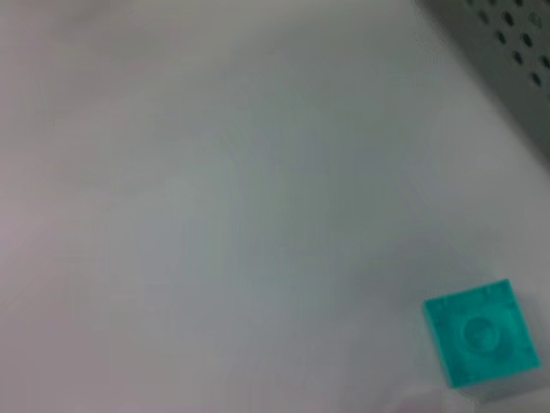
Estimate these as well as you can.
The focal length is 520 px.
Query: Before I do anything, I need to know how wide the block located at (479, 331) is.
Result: 3.4 centimetres
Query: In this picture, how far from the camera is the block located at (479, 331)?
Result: 19.6 centimetres
